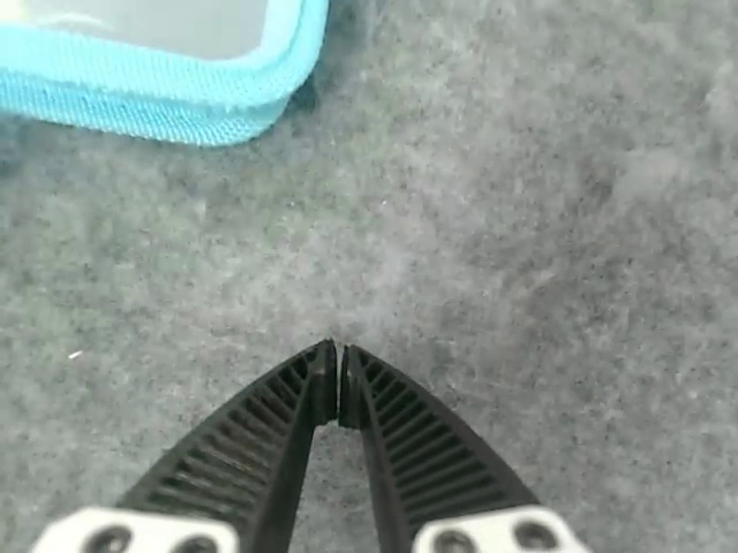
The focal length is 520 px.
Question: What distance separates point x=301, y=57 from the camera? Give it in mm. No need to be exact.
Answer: 125

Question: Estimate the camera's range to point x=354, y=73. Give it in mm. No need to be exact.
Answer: 144

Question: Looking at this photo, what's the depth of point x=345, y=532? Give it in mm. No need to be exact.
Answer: 133

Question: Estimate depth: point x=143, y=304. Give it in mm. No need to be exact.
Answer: 132

